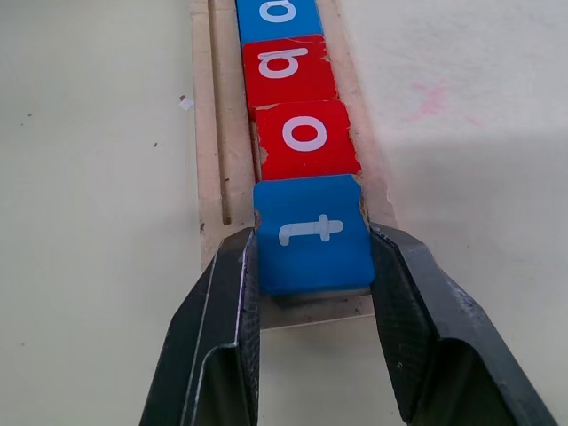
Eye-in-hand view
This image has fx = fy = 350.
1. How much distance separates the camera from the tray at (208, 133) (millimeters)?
Looks like 118 millimeters.
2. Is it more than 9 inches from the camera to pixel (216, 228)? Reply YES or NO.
NO
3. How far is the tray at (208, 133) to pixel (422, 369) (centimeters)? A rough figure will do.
About 9 centimeters apart.
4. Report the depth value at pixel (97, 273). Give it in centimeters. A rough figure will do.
I'd estimate 10 centimeters.
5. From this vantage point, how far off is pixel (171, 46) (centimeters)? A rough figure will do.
That's 14 centimeters.
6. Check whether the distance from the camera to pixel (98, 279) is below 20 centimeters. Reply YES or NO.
YES
